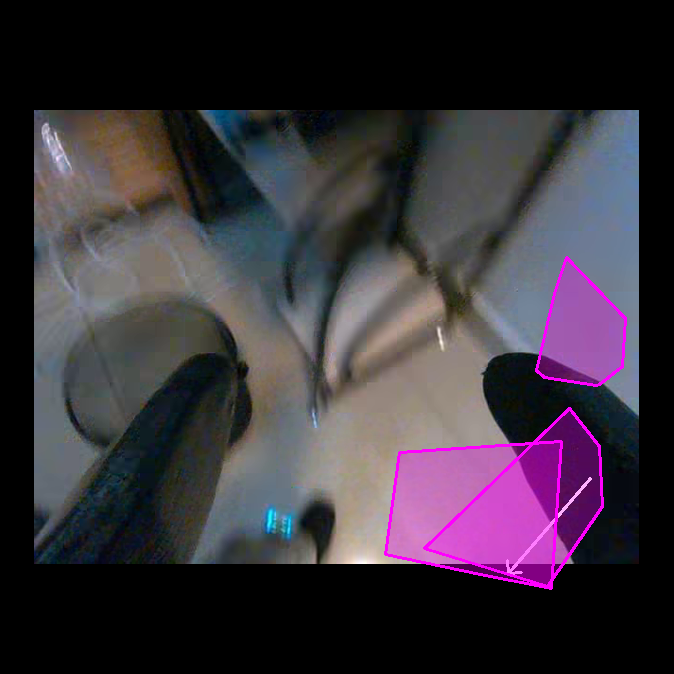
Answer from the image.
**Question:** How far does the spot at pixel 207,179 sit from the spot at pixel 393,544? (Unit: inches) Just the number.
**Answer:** 33.2

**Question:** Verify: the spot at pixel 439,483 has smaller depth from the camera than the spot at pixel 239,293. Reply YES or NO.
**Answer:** YES.

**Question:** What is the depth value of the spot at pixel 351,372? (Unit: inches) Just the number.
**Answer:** 30.0

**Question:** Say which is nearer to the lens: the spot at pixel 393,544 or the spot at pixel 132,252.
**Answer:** spot at pixel 393,544

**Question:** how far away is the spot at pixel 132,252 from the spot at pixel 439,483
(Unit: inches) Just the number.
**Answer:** 33.9

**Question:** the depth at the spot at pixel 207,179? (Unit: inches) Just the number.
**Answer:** 33.9

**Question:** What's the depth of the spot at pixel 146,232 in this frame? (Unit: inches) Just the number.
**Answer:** 37.2

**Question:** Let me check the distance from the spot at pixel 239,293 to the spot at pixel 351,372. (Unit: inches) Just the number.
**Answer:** 12.8

